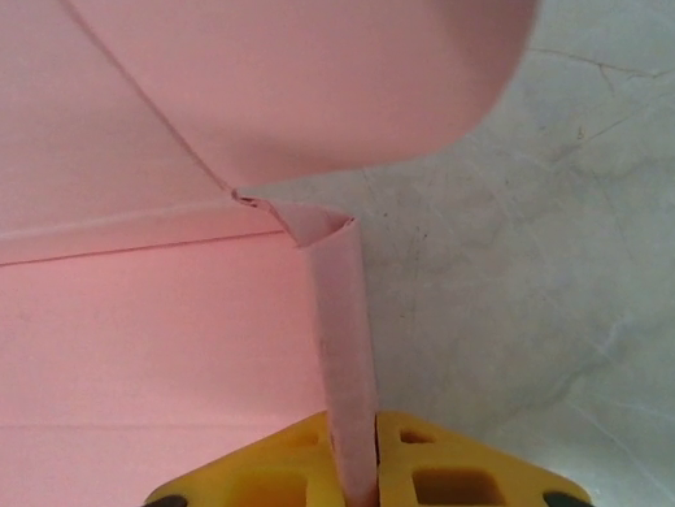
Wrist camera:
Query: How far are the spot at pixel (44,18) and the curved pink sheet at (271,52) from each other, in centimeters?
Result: 5.5 cm
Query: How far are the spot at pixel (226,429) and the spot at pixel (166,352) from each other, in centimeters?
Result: 2.2 cm
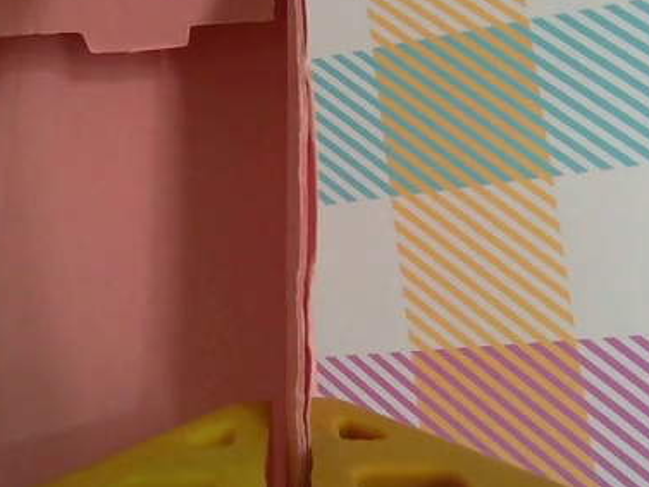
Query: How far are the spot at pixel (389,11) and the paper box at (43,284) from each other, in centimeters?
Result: 30.8 cm
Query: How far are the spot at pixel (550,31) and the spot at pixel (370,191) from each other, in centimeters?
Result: 12.8 cm
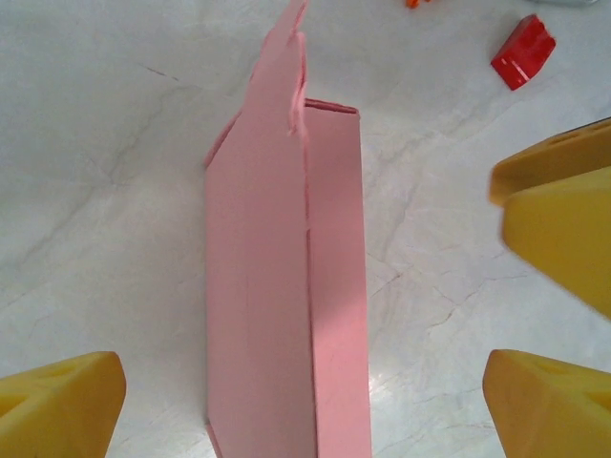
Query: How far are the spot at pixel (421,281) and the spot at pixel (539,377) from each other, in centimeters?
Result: 20.0 cm
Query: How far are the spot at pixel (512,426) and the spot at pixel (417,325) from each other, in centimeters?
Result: 18.9 cm
